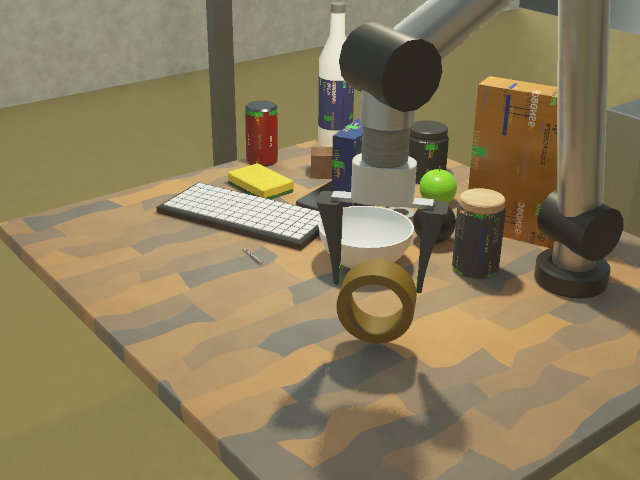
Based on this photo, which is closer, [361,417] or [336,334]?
[361,417]

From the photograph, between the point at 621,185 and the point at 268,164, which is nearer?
the point at 268,164

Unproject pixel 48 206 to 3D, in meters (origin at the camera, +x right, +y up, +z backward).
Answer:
(-1.068, 0.132, -3.422)

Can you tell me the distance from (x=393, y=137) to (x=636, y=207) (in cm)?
198.3

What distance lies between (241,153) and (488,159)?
8.464 ft

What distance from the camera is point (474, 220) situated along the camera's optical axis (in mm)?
1328

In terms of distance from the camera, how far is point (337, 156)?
1.45 m

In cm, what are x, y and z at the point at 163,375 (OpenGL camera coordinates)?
(-20.5, -17.7, -113.9)

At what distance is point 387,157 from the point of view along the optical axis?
1.06 metres

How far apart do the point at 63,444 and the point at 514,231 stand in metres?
1.30

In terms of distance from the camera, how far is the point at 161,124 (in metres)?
4.29

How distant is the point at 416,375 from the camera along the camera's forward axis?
1.15 meters

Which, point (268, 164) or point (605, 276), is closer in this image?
point (605, 276)

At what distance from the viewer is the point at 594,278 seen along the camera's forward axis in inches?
51.79

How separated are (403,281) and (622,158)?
183.8 centimetres

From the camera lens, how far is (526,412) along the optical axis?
3.543 feet

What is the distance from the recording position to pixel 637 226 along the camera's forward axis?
2851mm

